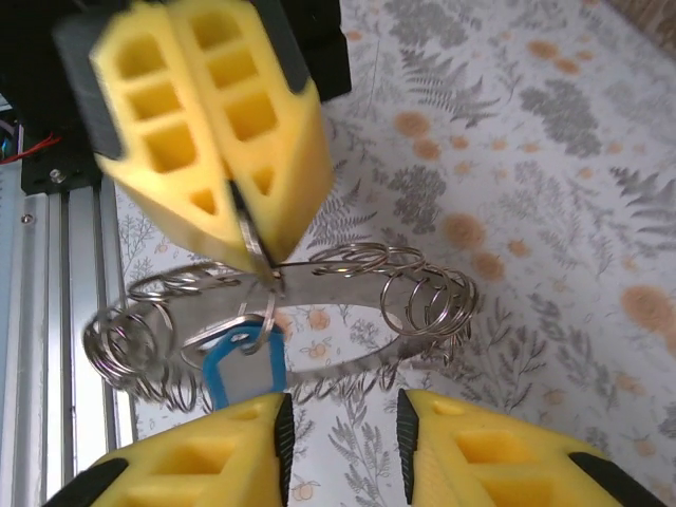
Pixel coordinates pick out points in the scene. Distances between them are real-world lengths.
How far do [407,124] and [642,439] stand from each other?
14.16 inches

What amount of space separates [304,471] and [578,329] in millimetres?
251

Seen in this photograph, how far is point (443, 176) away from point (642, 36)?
40.7cm

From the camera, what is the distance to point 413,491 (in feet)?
0.274

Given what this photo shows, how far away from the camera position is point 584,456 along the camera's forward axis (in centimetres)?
6.2

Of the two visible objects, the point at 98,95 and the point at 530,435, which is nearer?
the point at 530,435

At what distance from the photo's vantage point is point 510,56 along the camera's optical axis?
0.533 meters

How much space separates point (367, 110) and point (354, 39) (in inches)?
5.33

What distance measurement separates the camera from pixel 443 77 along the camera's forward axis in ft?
1.664

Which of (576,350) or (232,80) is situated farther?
(576,350)

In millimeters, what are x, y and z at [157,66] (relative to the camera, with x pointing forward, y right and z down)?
(99, -44, -45)

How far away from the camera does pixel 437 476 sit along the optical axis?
0.208ft

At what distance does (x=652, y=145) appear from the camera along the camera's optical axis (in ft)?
1.510

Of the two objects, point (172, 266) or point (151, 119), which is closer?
point (151, 119)

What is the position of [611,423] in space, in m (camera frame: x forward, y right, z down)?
(0.311, 0.206, 0.130)

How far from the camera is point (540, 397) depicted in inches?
12.55

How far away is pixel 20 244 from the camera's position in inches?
14.65
